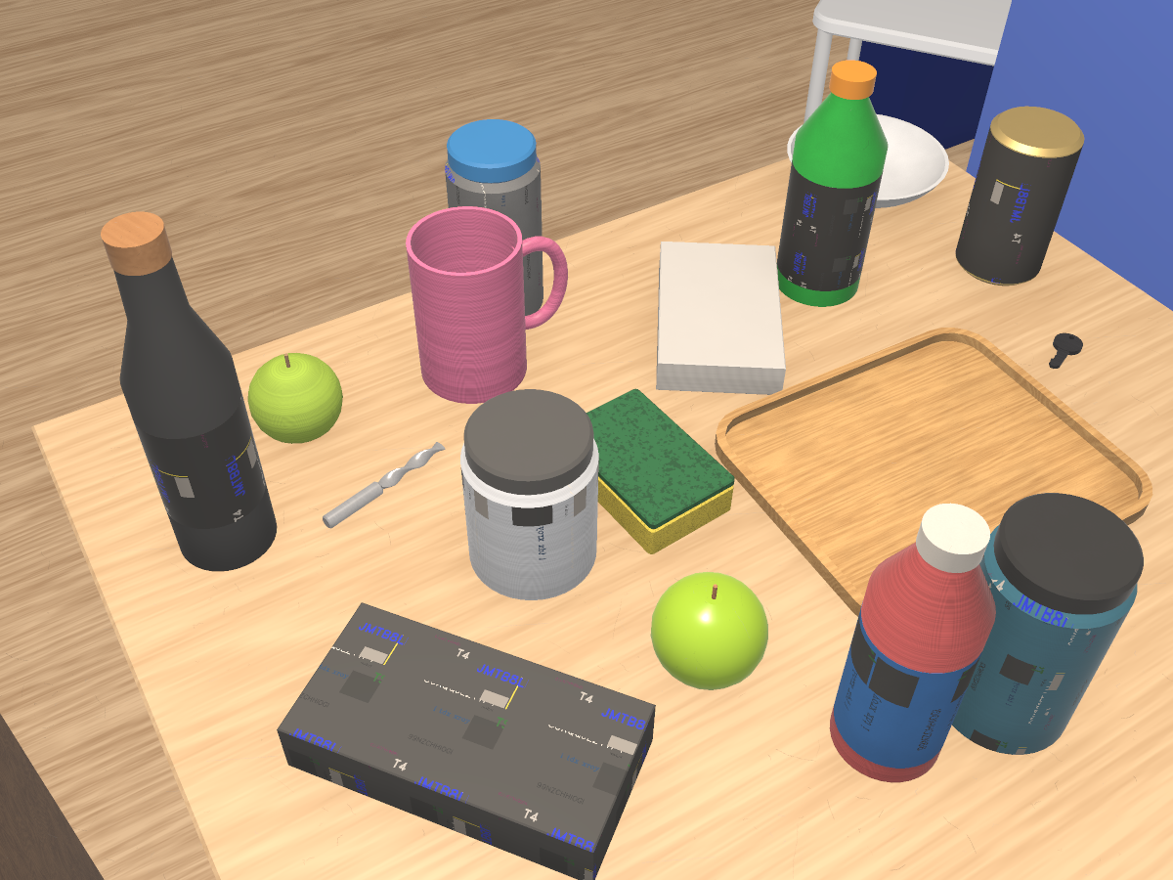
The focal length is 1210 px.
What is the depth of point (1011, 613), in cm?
57.8
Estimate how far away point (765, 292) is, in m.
0.89
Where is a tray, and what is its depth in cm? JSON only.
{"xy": [914, 452], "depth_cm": 80.7}
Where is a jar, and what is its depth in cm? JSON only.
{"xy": [1047, 618], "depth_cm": 56.6}
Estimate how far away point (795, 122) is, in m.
2.80
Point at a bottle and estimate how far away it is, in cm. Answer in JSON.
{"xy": [915, 648], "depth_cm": 55.7}
